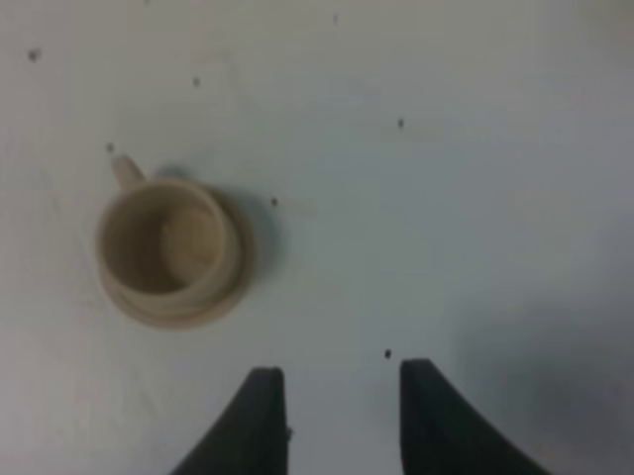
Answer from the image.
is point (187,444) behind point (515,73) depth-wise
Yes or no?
No
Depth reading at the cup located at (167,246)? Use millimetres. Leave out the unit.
294
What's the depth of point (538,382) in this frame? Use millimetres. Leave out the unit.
284
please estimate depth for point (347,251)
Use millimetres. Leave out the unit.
306
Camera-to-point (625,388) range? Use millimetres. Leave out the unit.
284
